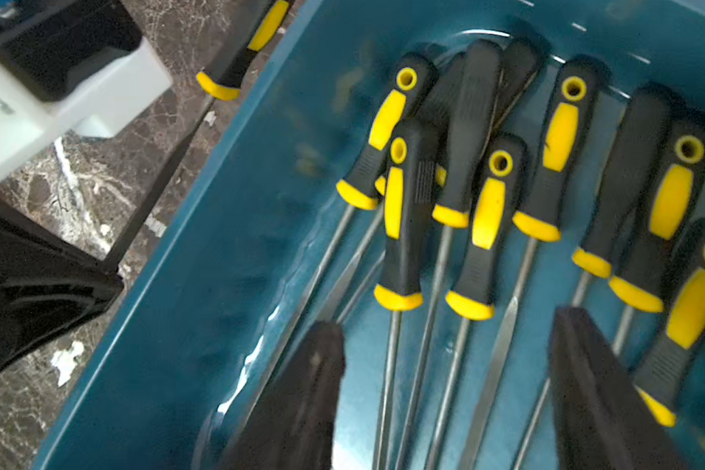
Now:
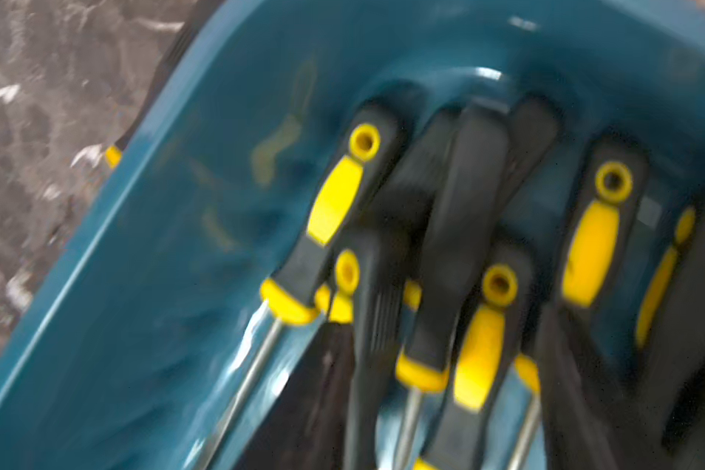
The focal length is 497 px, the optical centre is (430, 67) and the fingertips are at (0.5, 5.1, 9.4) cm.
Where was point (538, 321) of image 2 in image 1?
[527, 187]
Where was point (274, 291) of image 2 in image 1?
[346, 188]
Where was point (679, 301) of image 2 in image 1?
[618, 159]
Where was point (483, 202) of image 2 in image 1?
[485, 97]
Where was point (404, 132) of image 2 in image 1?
[433, 71]
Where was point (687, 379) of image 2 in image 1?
[627, 212]
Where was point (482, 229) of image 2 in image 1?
[486, 119]
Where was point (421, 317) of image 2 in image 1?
[447, 185]
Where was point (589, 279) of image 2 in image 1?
[561, 153]
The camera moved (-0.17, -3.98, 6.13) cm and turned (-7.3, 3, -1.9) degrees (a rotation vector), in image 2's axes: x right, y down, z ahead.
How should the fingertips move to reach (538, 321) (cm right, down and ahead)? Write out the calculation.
In image 1: (527, 187)
Lens distortion: small
Corrected for the turn = (527, 187) rotated by (7.3, -3, 1.9) degrees = (495, 124)
Parallax in y = 124 − 321 = -197 px
Pixels from centre = 124 − 67 = 57 px
Depth = (focal length × move down − pixels from centre × move ahead) ÷ parallax = (497 × (-3.98) − 57 × 6.13) ÷ (-197) = (-1978.06 − 349.41) ÷ (-197) = -2327.47 ÷ (-197) = 11.8 cm
Right of the camera ≈ 2.6 cm
Down from the camera ≈ 5.6 cm
Offset = (right, down, depth) − fingertips = (2.6, 5.6, 11.8) − (0.5, 5.1, 9.4) = (2.1, 0.5, 2.4) cm
Between the fingers? no
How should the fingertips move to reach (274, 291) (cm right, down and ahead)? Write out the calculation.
In image 1: (346, 188)
Lens distortion: small
Corrected for the turn = (346, 188) rotated by (7.3, -3, 1.9) degrees = (318, 120)
Parallax in y = 120 − 291 = -171 px
Pixels from centre = 120 − 67 = 53 px
Depth = (focal length × move down − pixels from centre × move ahead) ÷ parallax = (497 × (-3.98) − 53 × 6.13) ÷ (-171) = (-1978.06 − 324.89) ÷ (-171) = -2302.95 ÷ (-171) = 13.5 cm
Right of the camera ≈ -4.2 cm
Down from the camera ≈ 5.7 cm
Offset = (right, down, depth) − fingertips = (-4.2, 5.7, 13.5) − (0.5, 5.1, 9.4) = (-4.7, 0.6, 4.1) cm
Between the fingers? no
